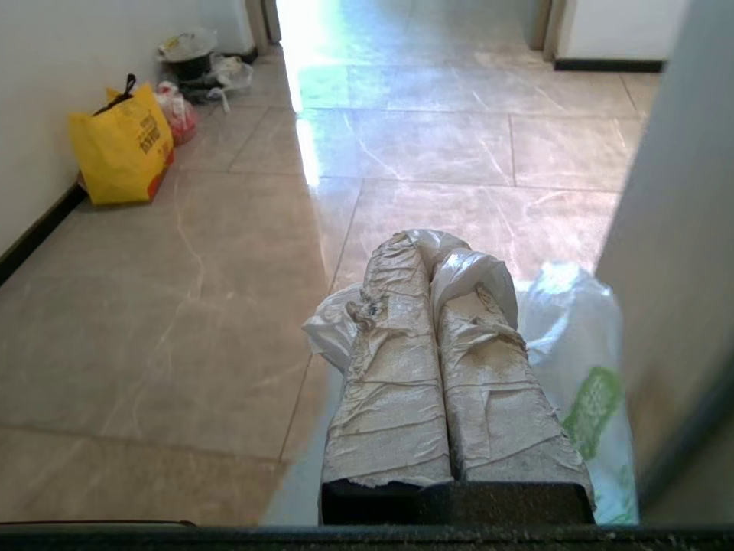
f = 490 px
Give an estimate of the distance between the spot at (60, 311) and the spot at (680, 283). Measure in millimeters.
Roughly 1187 mm.
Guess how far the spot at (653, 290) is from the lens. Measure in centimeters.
Roughly 31.3 cm.
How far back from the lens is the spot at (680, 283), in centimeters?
Roughly 27.7 cm.
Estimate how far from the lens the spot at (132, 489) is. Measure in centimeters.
Roughly 80.3 cm.
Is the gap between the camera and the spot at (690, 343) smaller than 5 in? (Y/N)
N.
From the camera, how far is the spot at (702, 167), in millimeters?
Roughly 263 mm.
